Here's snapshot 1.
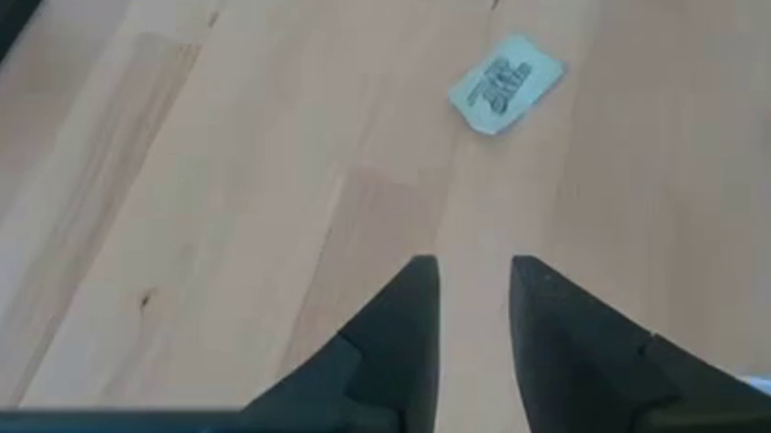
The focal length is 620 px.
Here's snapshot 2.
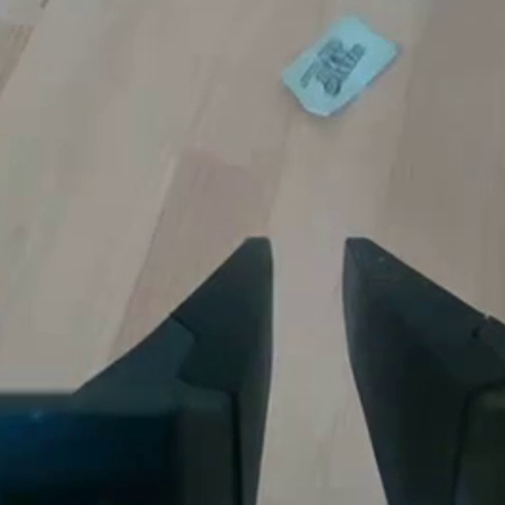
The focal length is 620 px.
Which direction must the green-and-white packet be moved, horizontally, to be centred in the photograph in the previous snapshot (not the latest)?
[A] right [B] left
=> [B]
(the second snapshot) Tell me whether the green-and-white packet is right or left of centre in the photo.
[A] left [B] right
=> [B]
